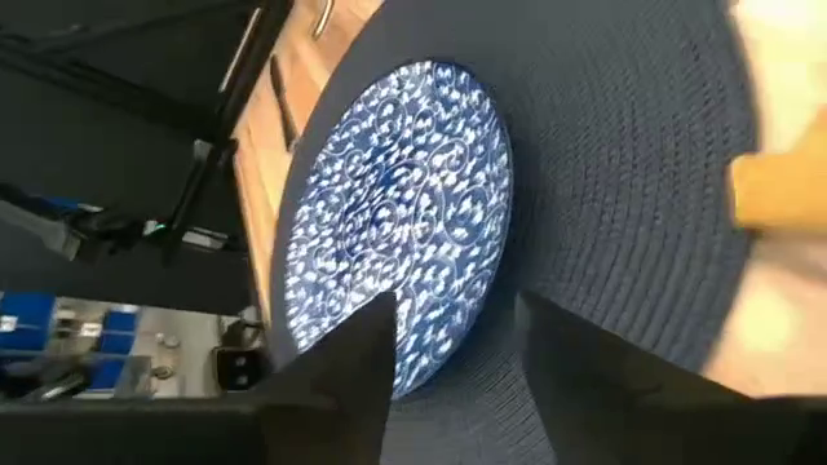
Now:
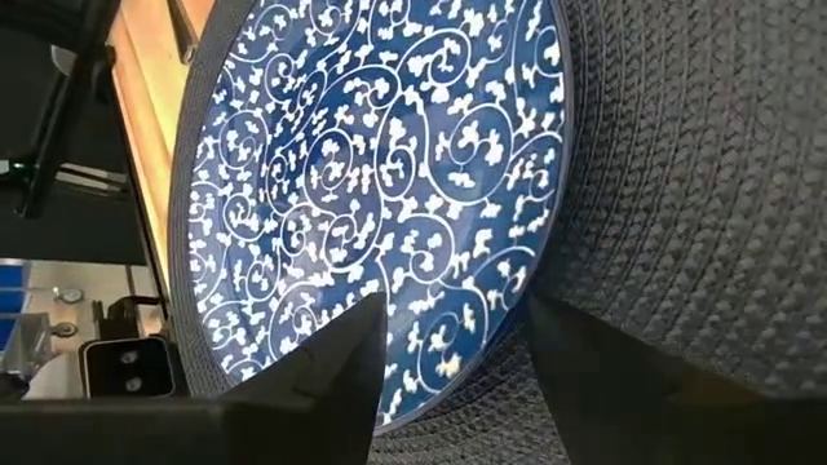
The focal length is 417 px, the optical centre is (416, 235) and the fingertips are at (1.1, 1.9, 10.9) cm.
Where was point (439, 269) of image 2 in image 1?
[447, 289]
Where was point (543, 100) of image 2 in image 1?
[501, 184]
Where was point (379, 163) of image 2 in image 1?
[414, 222]
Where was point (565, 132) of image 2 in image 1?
[509, 202]
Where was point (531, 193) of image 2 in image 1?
[493, 238]
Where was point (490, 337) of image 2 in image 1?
[470, 327]
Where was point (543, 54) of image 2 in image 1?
[501, 158]
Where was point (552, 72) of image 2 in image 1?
[505, 168]
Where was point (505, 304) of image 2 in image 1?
[477, 305]
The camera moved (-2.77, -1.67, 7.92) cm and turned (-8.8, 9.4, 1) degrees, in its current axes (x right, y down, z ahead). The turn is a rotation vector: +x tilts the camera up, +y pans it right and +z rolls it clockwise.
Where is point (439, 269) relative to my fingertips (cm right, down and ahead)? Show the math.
Same point in image 1: (447, 289)
Lens distortion: small
With the camera's turn undone = (447, 289) rotated by (8.8, -9.4, -1) degrees = (379, 225)
Parallax in x = 379 − 439 = -60 px
Pixels from centre = 379 − 416 = -37 px
Depth = (focal length × move right − pixels from centre × move ahead) / parallax = (417 × (-2.77) − (-37) × 7.92) / (-60) = (-1155.09 − (-293.04)) / (-60) = -862.05 / (-60) = 14.4 cm
Right of the camera = (x − centre x) × depth / focal length = (439 − 416) × 14.4 / 417 = 0.8 cm
Down from the camera = (y − centre y) × depth / focal length = (269 − 235) × 14.4 / 417 = 1.2 cm
From the fingertips = (right, down, depth) − fingertips = (0.8, 1.2, 14.4) − (1.1, 1.9, 10.9) = (-0.3, -0.7, 3.5) cm
Between the fingers? no
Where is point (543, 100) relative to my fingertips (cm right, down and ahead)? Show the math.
Same point in image 1: (501, 184)
Lens distortion: small
With the camera's turn undone = (501, 184) rotated by (8.8, -9.4, -1) degrees = (431, 118)
Parallax in x = 431 − 543 = -112 px
Pixels from centre = 431 − 416 = 15 px
Depth = (focal length × move right − pixels from centre × move ahead) / parallax = (417 × (-2.77) − 15 × 7.92) / (-112) = (-1155.09 − 118.8) / (-112) = -1273.89 / (-112) = 11.4 cm
Right of the camera = (x − centre x) × depth / focal length = (543 − 416) × 11.4 / 417 = 3.5 cm
Down from the camera = (y − centre y) × depth / focal length = (100 − 235) × 11.4 / 417 = -3.7 cm
From the fingertips = (right, down, depth) − fingertips = (3.5, -3.7, 11.4) − (1.1, 1.9, 10.9) = (2.4, -5.6, 0.5) cm
Between the fingers? no
